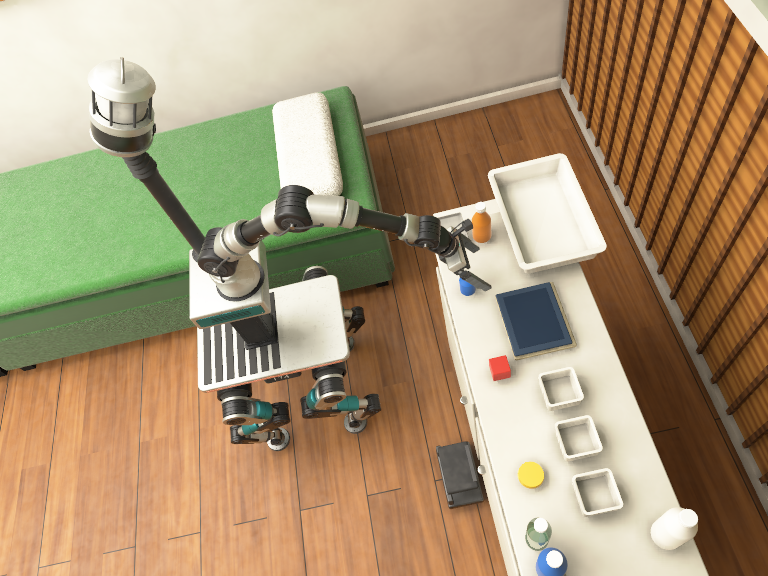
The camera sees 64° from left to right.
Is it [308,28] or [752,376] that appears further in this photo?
[308,28]

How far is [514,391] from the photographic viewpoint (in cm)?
172.7

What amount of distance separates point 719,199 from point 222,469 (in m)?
2.179

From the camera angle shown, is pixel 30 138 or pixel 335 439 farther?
pixel 30 138

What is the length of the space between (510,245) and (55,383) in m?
2.326

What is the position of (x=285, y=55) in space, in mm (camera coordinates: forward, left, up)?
(3026, 482, 1138)

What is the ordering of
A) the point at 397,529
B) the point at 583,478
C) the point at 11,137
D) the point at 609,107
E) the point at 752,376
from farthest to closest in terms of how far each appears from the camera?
the point at 11,137
the point at 609,107
the point at 397,529
the point at 752,376
the point at 583,478

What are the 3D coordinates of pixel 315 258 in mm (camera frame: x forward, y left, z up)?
(2638, 292, 126)

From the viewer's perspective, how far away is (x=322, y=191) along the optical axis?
249.7 cm

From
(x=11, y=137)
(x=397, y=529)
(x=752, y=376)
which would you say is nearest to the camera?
(x=752, y=376)

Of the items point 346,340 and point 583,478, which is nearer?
point 583,478

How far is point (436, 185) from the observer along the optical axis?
3.235 m

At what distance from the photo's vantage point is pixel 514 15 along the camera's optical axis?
3058 millimetres

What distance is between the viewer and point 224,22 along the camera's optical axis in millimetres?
2826

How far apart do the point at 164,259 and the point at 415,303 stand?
1126 mm

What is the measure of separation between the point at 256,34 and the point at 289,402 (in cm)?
171.7

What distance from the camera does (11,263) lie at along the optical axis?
106.13 inches

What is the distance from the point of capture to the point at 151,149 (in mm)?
2920

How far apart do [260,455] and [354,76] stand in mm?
1932

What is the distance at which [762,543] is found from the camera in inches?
85.84

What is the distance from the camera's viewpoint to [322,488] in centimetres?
253.1

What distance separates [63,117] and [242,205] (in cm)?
121.5

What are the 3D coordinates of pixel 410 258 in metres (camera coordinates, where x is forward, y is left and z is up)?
(3.031, -0.130, 0.145)
